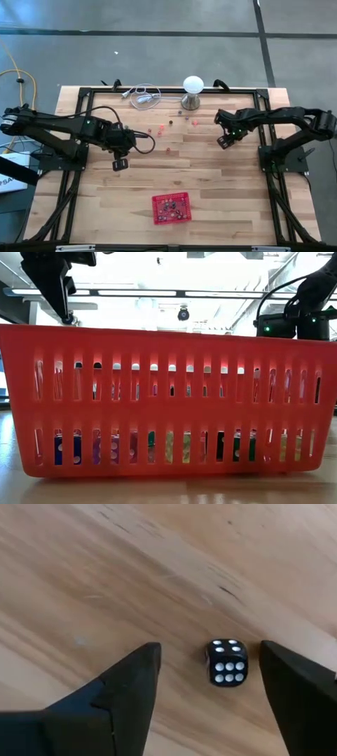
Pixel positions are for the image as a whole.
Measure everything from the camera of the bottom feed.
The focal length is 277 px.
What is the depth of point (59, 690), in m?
0.110
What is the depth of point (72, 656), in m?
0.106
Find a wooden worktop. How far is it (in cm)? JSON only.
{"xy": [79, 544], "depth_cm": 9.4}
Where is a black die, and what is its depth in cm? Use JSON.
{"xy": [226, 662], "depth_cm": 10.3}
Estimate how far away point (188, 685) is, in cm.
11.2
